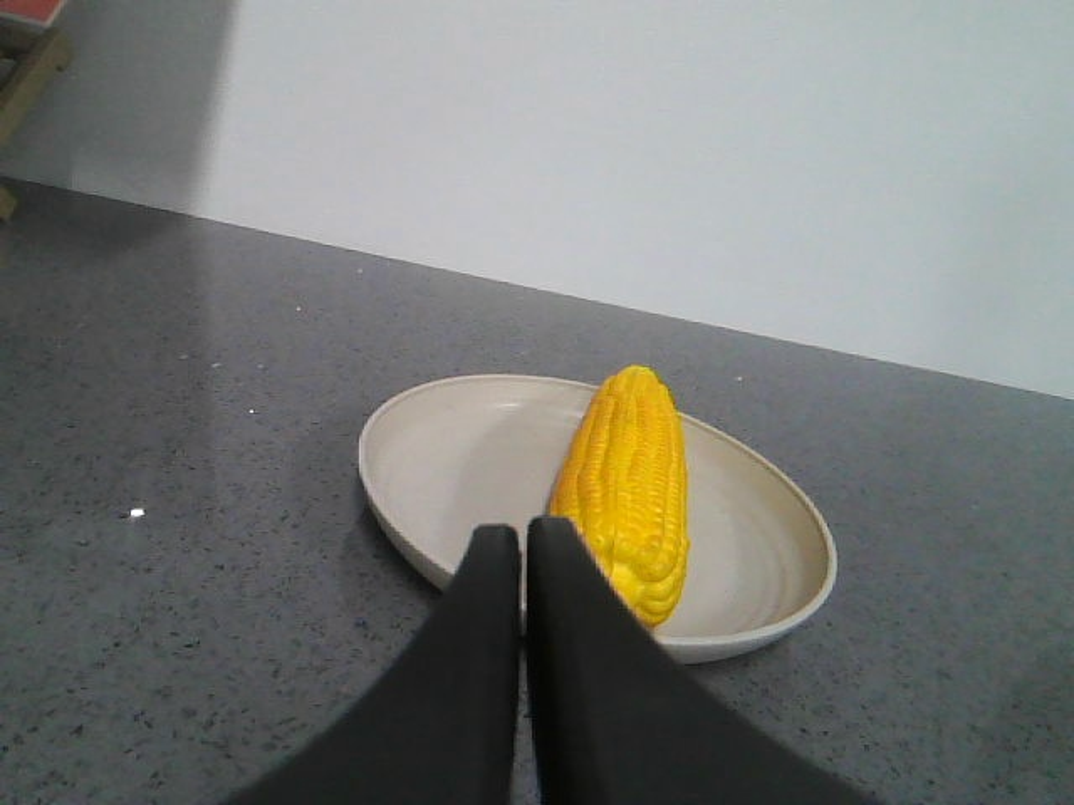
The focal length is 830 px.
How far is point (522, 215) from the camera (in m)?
0.672
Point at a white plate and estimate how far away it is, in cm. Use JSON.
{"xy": [460, 453], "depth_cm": 38.2}
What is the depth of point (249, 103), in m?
0.645
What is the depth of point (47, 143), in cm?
66.1
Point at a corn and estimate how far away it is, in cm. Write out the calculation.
Location: (621, 485)
Edge pixels: (550, 500), (684, 494)
Span in pixels = sqrt((684 - 550)^2 + (500 - 494)^2) = 134 px
Actual span: about 5.1 cm
Distance = focal length * actual span / span in pixels = 830 * 5.1 / 134 = 31.6 cm
